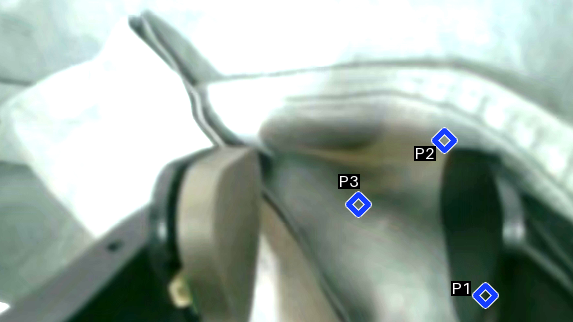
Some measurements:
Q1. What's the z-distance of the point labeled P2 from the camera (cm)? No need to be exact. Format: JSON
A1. {"value_cm": 10}

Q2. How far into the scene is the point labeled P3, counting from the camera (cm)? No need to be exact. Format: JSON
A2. {"value_cm": 11}

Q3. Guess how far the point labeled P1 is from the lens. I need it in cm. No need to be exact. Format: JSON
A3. {"value_cm": 8}

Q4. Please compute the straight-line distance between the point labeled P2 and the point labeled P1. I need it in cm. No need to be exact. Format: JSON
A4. {"value_cm": 4}

